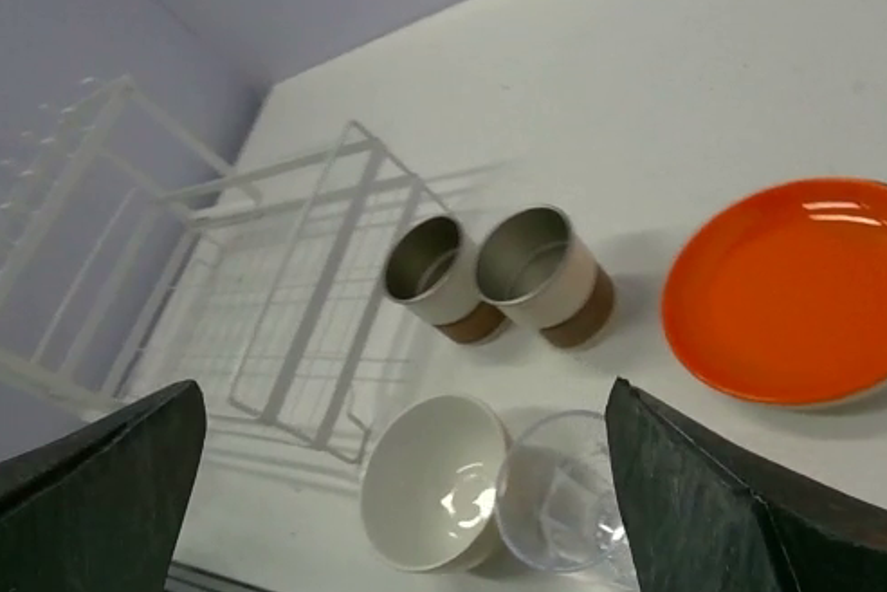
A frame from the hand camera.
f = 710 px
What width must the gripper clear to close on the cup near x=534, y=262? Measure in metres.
0.066 metres

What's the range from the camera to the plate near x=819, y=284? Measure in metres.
0.406 metres

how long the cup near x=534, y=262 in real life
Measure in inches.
4.0 inches

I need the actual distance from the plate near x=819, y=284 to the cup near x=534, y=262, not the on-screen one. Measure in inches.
7.1 inches

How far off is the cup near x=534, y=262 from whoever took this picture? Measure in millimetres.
502 millimetres

